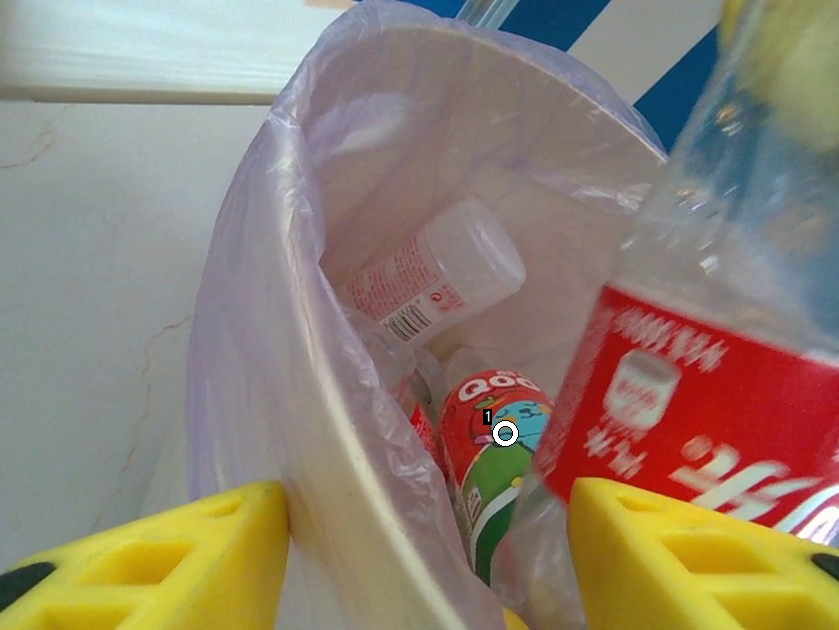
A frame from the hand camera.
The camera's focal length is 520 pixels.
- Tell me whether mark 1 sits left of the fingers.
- No
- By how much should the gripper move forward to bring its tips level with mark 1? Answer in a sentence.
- I'd say 10.0 cm.
